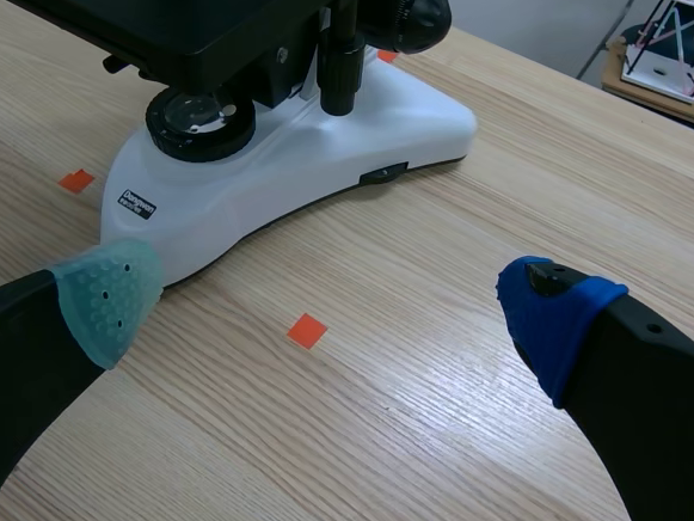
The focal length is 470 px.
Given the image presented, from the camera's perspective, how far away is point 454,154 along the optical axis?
14.99 inches

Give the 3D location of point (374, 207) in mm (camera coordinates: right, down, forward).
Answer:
(22, -41, 365)

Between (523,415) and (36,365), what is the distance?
10.64 inches

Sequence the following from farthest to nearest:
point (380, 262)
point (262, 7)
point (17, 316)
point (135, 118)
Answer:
point (135, 118), point (380, 262), point (262, 7), point (17, 316)

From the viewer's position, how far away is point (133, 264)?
106 mm

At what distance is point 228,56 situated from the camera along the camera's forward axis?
0.567 feet

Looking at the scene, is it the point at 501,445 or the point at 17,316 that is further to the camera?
the point at 501,445

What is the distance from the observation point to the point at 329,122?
326mm

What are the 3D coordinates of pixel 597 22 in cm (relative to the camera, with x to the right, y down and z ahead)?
(66.9, -63.6, 120.7)

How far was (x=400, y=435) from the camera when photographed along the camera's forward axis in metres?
0.275

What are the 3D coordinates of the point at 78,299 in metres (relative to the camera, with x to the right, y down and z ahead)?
(-0.053, 0.008, 0.094)

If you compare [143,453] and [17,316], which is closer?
[17,316]

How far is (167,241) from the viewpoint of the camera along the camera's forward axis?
27.9 centimetres

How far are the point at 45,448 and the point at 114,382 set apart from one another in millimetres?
46

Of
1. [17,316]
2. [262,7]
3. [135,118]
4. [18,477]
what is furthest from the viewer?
[135,118]

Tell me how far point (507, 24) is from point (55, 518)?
4.756ft

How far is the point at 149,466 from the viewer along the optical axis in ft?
0.848

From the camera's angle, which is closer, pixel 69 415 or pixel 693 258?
pixel 69 415

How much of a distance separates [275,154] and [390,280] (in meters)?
0.115

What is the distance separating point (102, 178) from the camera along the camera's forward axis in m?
0.363

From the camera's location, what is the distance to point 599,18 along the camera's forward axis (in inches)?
47.31

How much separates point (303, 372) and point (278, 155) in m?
0.138

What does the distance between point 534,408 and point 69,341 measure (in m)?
0.271
